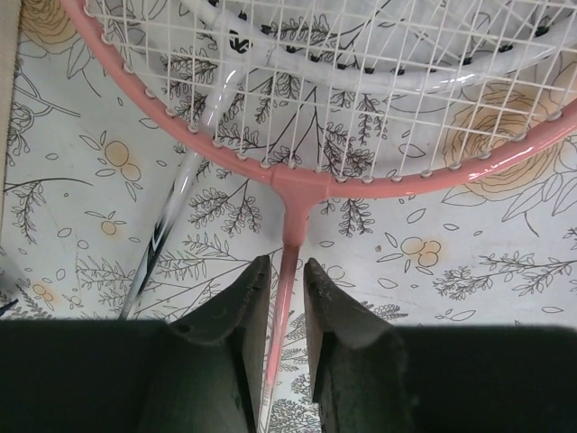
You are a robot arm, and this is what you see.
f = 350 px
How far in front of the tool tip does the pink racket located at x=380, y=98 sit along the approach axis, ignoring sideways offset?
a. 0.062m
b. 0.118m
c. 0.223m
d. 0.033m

d

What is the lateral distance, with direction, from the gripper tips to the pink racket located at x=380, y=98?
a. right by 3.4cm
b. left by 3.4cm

a

